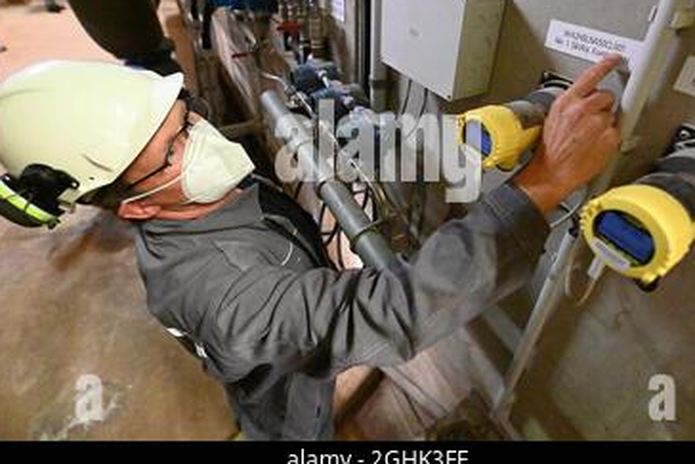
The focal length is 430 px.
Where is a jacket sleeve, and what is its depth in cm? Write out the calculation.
Location: (375, 296)
Edges: (210, 354), (547, 235)
Size in the image = √((547 - 210)² + (354 - 235)²) = 357 px
Actual size ≈ 50.7 cm
Depth = focal length × actual size / size in the image = 430 × 50.7 / 357 = 61.1 cm
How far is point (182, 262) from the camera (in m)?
0.700
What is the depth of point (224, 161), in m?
0.794
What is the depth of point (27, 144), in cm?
69.1
